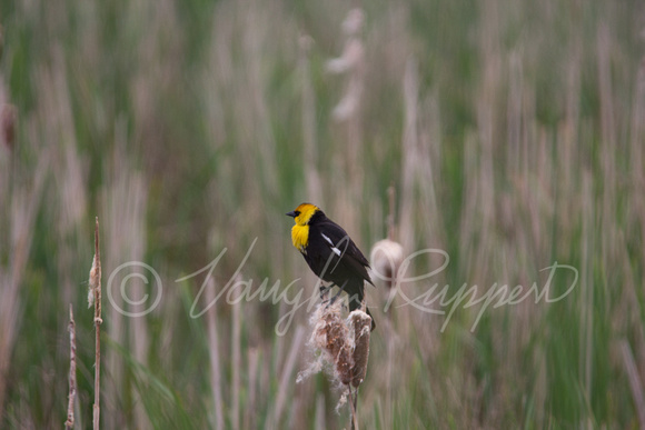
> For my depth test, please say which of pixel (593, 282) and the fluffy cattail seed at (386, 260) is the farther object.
I think pixel (593, 282).
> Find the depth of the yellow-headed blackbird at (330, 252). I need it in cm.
It's about 162.2 centimeters away.
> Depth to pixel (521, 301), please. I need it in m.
Estimated at 2.889 meters.
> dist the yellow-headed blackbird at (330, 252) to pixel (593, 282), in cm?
The distance is about 94.9 centimeters.
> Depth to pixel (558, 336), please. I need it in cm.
I'd estimate 235.4 centimeters.
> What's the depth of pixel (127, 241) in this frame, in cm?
287.3 centimeters or so.
